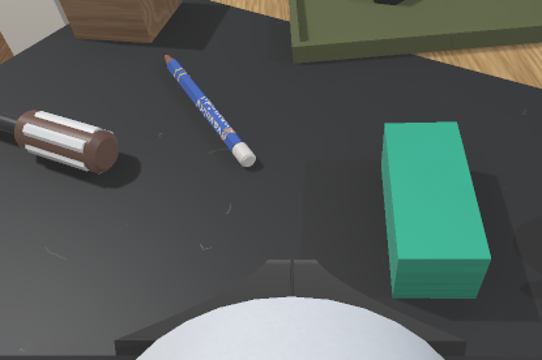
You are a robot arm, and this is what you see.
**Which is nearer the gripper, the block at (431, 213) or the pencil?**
block

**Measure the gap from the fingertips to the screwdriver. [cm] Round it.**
17

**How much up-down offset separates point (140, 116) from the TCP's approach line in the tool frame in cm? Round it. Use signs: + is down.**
-2

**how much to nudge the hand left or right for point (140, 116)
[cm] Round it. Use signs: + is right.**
-9

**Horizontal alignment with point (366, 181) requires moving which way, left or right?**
right

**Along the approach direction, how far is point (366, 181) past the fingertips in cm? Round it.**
10

